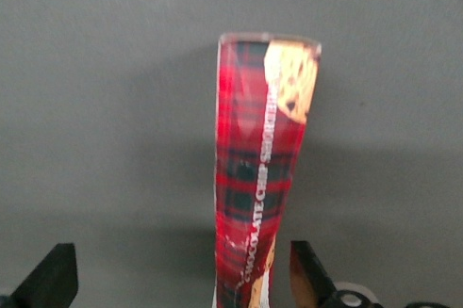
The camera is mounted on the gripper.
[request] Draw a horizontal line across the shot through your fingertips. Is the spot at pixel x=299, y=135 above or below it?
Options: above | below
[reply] above
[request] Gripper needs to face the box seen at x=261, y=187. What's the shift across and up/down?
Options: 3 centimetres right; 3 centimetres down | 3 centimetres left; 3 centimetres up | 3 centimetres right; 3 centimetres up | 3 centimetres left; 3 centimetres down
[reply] 3 centimetres right; 3 centimetres up
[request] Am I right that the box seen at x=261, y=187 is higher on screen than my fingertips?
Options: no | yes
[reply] yes
